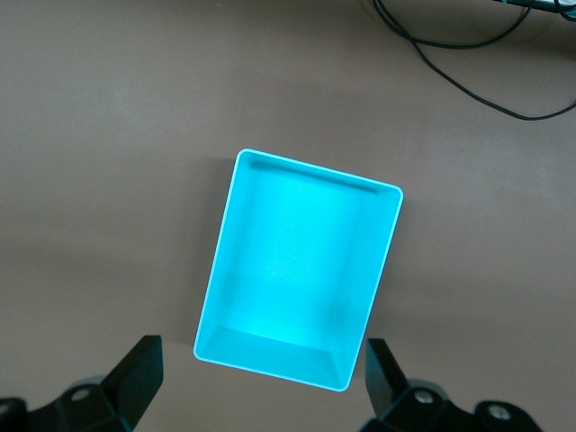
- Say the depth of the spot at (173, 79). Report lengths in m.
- Its depth is about 0.566 m.
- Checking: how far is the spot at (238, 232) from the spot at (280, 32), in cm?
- ~33.4 cm
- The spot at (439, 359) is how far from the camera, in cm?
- 62.6 cm or so.
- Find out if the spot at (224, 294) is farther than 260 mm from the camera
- Yep
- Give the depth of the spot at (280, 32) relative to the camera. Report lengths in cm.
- Somewhere near 56.0 cm.
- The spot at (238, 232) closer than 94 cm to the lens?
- Yep
